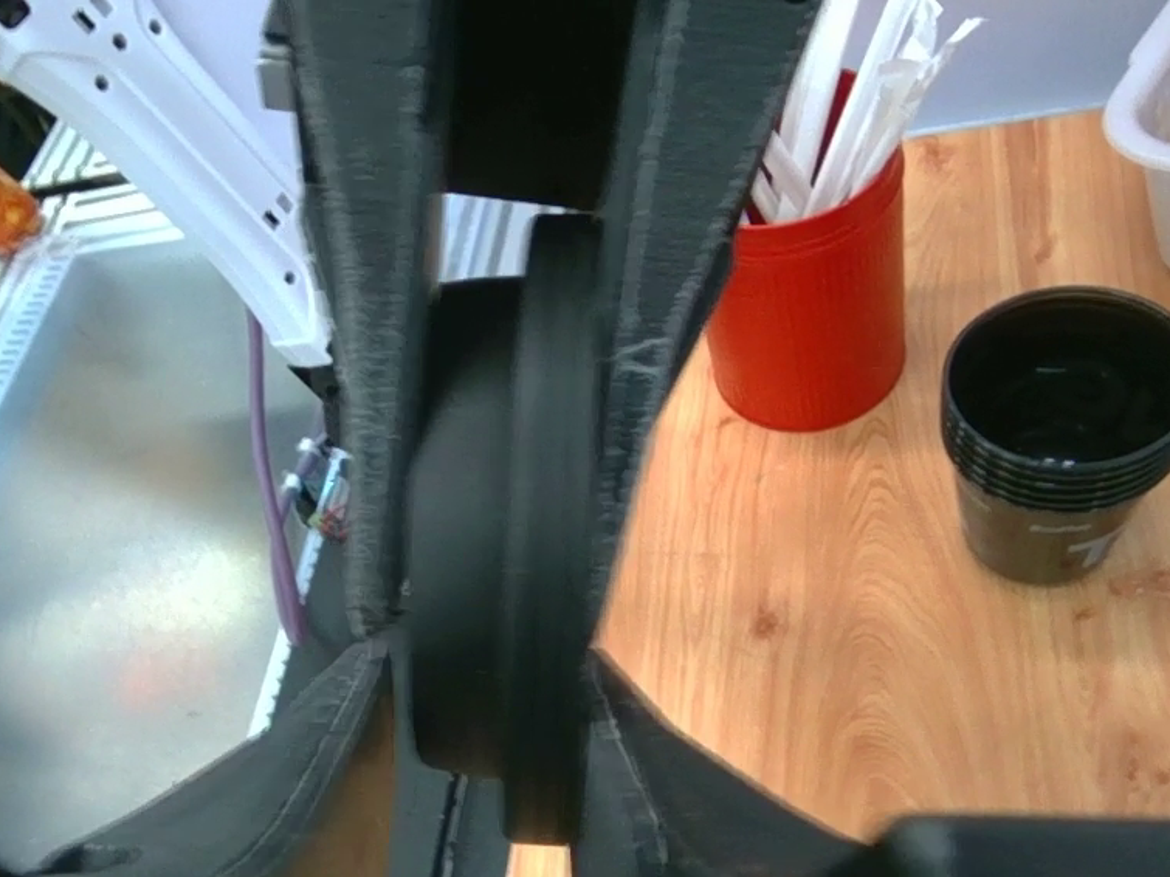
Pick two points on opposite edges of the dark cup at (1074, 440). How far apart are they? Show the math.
Physical size ≈ 12.9 cm
Edge pixels: (1074, 287), (1074, 578)
Apparent size = 578 - 287 = 291 px
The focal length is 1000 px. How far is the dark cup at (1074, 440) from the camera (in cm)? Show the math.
Depth = focal length * physical size / apparent size = 1000 * 12.9 / 291 = 44.3 cm
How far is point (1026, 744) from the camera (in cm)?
43.8
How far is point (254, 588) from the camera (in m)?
0.633
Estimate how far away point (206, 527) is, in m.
0.676
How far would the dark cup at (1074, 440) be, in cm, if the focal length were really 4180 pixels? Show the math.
Depth = focal length * physical size / apparent size = 4180 * 12.9 / 291 = 185.3 cm
